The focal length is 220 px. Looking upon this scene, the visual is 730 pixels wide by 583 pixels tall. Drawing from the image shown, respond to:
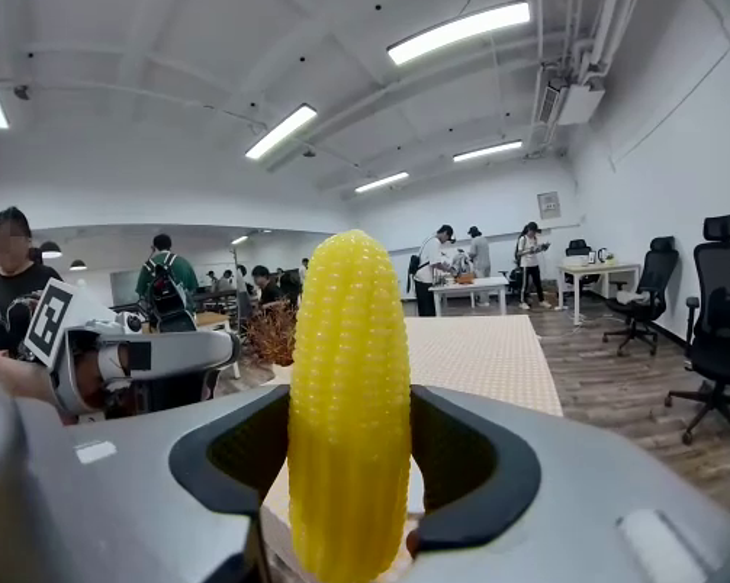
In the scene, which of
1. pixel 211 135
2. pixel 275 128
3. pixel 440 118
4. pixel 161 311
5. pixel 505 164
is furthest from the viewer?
pixel 505 164

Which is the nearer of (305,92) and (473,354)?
(473,354)

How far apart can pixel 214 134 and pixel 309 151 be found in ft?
5.468

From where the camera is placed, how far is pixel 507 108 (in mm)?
2492

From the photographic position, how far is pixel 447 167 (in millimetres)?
4184

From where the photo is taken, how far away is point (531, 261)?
135.72 inches

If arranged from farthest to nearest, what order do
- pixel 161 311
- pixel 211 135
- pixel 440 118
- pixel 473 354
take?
pixel 440 118 > pixel 211 135 > pixel 161 311 > pixel 473 354

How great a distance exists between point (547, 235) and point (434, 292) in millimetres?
3210

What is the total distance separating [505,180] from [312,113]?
4148 millimetres

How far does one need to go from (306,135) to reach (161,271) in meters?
3.001

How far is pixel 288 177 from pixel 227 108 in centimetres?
211.6

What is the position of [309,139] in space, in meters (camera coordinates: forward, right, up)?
(3.123, -0.910, 2.550)

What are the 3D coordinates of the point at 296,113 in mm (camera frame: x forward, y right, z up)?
(1771, -683, 1817)

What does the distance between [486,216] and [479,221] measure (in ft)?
0.601

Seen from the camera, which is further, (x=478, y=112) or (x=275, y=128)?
(x=478, y=112)

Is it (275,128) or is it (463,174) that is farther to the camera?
(463,174)

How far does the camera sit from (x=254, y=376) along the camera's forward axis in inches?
92.59

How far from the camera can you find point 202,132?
2335mm

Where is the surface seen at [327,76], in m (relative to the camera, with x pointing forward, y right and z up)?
(1.982, -0.436, 2.681)

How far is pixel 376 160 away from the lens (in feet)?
13.941

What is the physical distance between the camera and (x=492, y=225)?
4254 mm

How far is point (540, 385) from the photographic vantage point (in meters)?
0.461

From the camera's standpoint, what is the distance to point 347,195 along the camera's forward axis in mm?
5613
